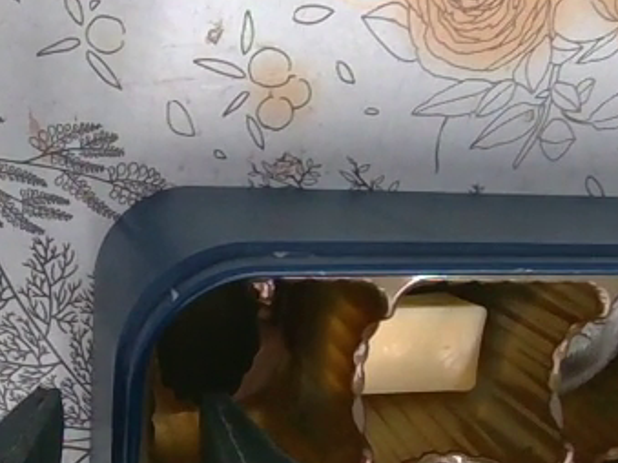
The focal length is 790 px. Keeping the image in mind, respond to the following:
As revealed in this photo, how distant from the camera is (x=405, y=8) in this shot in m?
0.18

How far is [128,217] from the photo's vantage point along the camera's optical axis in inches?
6.63

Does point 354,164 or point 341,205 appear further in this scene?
point 354,164

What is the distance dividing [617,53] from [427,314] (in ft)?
0.26

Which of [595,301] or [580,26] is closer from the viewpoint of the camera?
[595,301]

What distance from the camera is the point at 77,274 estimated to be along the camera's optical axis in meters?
0.17

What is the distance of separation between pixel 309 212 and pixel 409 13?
0.183 feet

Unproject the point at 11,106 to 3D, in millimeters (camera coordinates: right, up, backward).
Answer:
(-63, 27, -162)

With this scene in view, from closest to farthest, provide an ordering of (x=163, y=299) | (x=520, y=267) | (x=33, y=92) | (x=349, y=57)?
1. (x=163, y=299)
2. (x=520, y=267)
3. (x=33, y=92)
4. (x=349, y=57)

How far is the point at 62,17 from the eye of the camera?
161 mm

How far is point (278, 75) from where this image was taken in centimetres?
17.9

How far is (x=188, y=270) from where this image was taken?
12.2 centimetres

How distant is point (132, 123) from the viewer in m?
0.17

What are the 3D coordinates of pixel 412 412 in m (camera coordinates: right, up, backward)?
(0.022, -0.040, -0.179)

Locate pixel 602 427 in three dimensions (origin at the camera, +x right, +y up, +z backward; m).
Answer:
(0.065, -0.045, -0.190)

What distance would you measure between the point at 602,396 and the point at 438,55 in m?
0.09

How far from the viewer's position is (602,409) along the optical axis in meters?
0.20

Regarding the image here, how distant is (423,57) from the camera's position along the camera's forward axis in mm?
189

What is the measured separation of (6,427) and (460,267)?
0.08 meters

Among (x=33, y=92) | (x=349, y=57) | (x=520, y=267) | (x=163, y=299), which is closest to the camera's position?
(x=163, y=299)

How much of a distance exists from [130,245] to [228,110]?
43 millimetres

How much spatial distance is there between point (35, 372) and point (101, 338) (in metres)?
0.04
